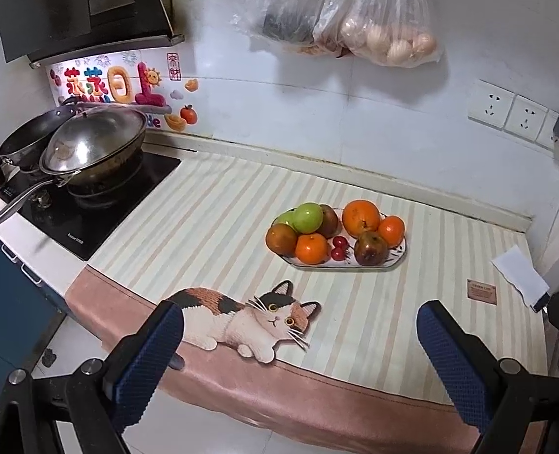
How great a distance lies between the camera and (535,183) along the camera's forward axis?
528 millimetres

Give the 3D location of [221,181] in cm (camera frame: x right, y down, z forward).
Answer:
(-15.0, -11.7, 76.4)

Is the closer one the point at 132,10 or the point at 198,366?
the point at 198,366

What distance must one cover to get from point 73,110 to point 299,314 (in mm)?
1059

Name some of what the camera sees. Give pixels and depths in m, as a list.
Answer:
- fruit plate [387, 261]: 0.560 m
- table [208, 227]: 0.651 m

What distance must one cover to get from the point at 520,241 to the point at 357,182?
1.566 ft

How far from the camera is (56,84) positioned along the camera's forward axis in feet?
2.979

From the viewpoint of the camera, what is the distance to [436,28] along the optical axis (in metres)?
0.393

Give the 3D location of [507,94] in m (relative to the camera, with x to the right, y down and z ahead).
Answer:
(0.457, -0.266, 0.436)

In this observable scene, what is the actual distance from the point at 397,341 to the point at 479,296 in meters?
0.215

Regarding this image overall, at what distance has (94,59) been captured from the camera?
29.94 inches

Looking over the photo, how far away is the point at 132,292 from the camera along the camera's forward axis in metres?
0.530

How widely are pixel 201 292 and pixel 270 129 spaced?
437mm

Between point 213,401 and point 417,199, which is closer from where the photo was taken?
point 213,401

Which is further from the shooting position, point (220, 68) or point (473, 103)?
point (220, 68)

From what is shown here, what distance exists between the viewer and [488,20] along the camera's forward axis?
35.7 centimetres

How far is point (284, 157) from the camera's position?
2.538 feet

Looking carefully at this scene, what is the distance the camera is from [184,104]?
779 mm
